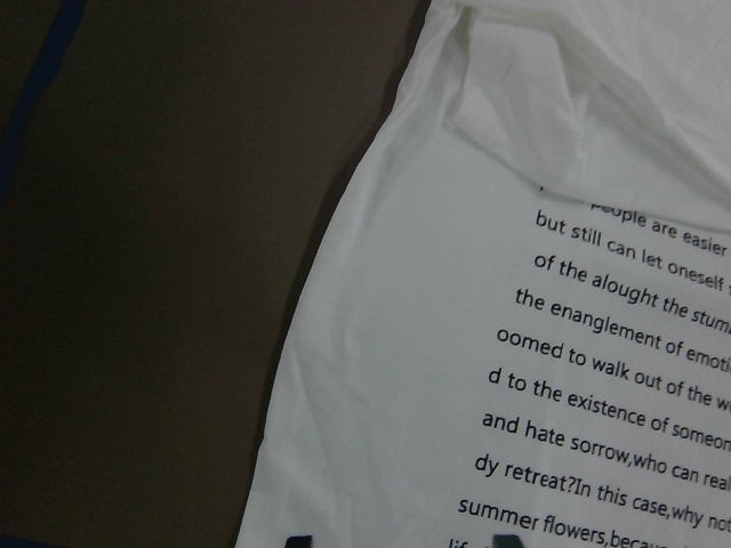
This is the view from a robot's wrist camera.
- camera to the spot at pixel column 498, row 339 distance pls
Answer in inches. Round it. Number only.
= 11
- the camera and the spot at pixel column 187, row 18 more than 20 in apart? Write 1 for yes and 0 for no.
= 0
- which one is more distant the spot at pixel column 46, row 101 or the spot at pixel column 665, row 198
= spot at pixel column 665, row 198
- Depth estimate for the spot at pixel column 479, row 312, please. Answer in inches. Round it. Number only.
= 11
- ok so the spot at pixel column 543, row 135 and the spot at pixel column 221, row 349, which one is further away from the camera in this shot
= spot at pixel column 543, row 135
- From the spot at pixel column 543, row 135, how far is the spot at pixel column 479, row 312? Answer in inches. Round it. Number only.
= 4
